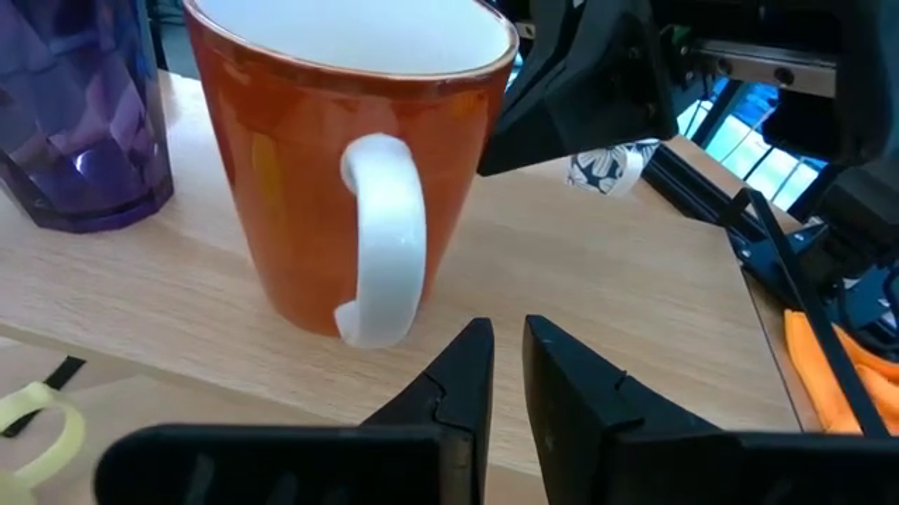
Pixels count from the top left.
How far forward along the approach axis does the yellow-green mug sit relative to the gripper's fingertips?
8.1 cm.

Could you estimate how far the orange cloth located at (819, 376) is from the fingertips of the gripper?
44.7 cm.

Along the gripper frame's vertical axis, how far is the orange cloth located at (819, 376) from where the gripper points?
Down 18.5 cm.

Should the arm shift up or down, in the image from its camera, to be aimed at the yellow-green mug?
Down.

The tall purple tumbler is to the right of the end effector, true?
No.

